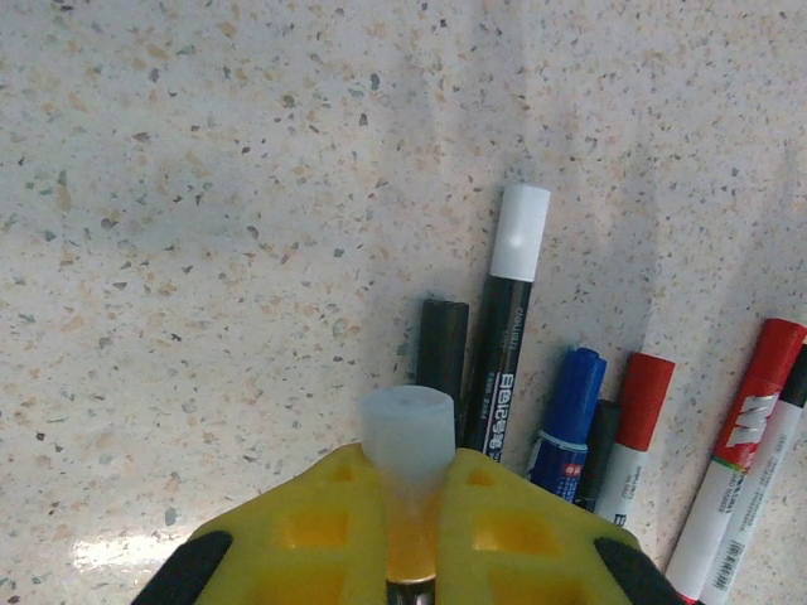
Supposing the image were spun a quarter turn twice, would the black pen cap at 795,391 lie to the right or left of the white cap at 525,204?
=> Left.
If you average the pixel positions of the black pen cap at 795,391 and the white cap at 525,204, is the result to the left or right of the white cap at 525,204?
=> Right.
